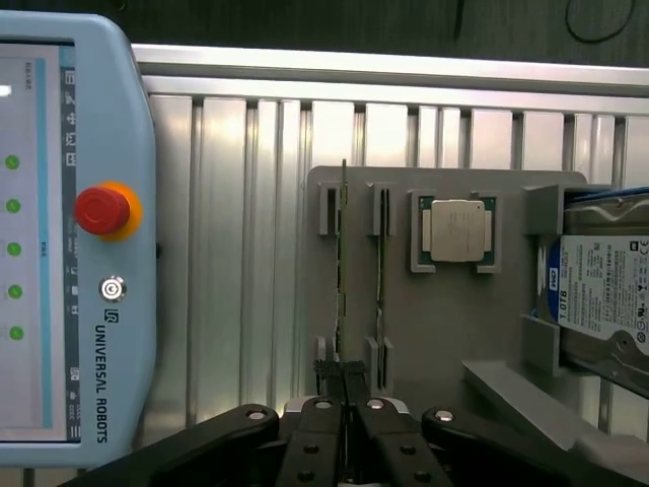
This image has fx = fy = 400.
Q1. x, y, z in m of the square silver processor relative to the camera (x forward, y right, z up)?
A1. (0.278, 0.093, 0.018)

Q2. Give me the signed offset of the hard drive from the camera along each of the axes x forward, y right, z up, in m.
A2. (0.231, 0.158, -0.012)

